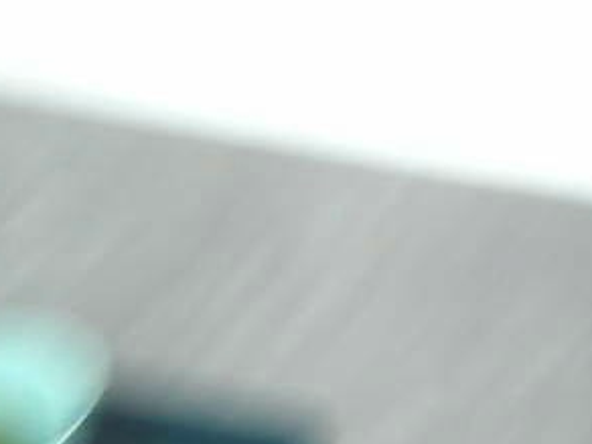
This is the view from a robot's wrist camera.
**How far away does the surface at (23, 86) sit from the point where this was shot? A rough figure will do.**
Estimated at 0.89m.

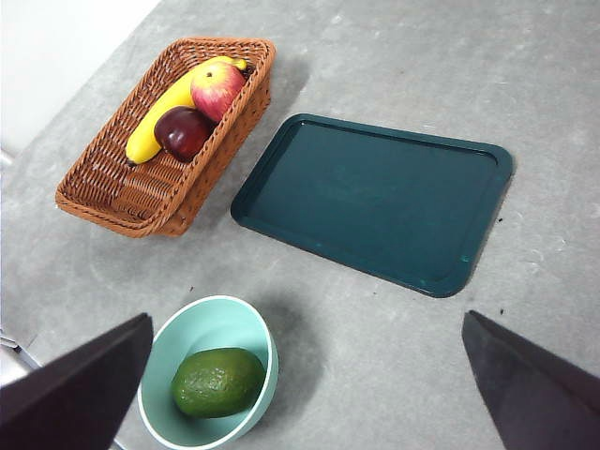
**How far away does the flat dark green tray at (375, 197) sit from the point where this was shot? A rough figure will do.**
Estimated at 0.43m.

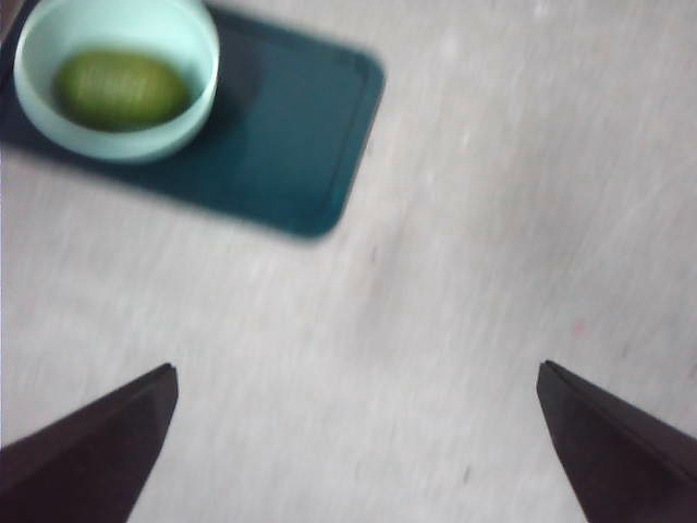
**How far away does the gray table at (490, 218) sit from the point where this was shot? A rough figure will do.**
Estimated at 0.37m.

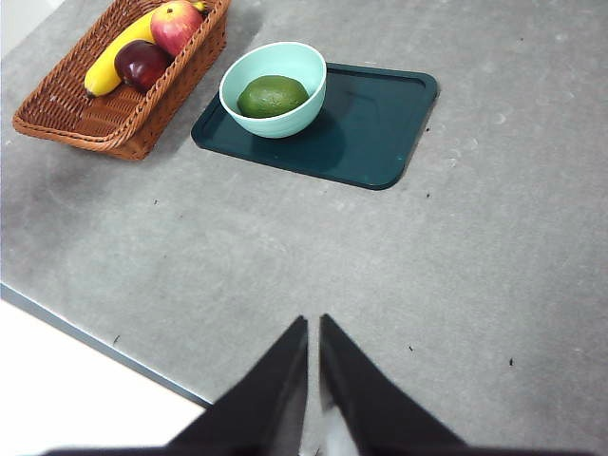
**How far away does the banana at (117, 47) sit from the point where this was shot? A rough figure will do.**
Estimated at 0.57m.

